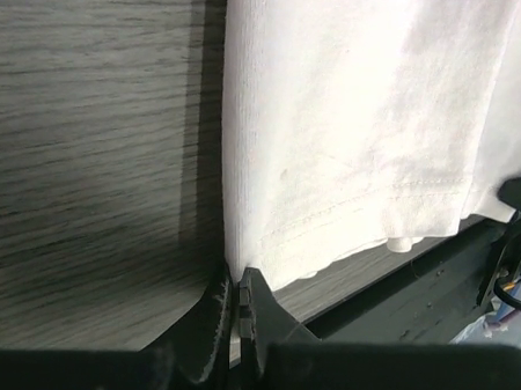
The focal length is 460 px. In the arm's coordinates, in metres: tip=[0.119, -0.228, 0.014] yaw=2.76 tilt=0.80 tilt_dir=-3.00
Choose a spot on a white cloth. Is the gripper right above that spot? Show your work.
White cloth: at (390, 59)
Spot straight below the gripper: (230, 268)
Offset right in the picture: about 0.070 m
Offset up in the picture: about 0.060 m
Picture right, in the arm's axes = (cos(yaw), sin(yaw)) = (cos(2.76), sin(2.76)) = (-0.928, 0.372)
Picture up, in the arm's axes = (-sin(yaw), cos(yaw)) = (-0.372, -0.928)
Move = offset right * picture right + offset up * picture up = 0.070 * (-0.928, 0.372) + 0.060 * (-0.372, -0.928) = (-0.087, -0.030) m
Target = tip + move = (0.119, -0.228) + (-0.087, -0.030) = (0.032, -0.258) m
Distance to move = sqrt((-0.087)^2 + (-0.030)^2) = 0.092 m
Lined up (within 0.02 m)? 0.092 >= 0.02, so no
